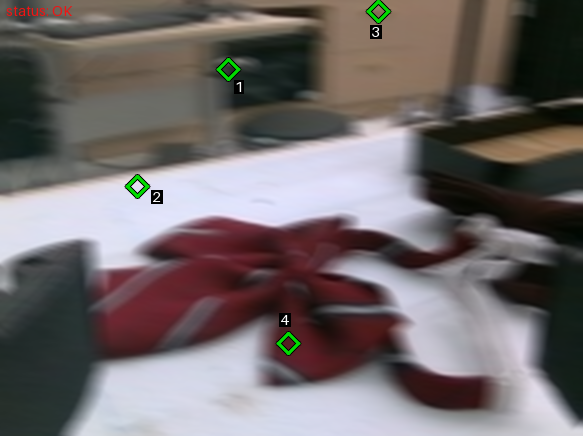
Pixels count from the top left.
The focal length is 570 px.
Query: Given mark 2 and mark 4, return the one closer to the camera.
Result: Mark 4 is the nearer one.
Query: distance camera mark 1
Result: Close to 2.81 m.
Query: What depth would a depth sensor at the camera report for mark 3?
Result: Roughly 3.02 m.
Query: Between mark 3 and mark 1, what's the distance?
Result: Straight line: 0.85 m.
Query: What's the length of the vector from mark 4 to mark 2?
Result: Around 0.23 m, point to point.
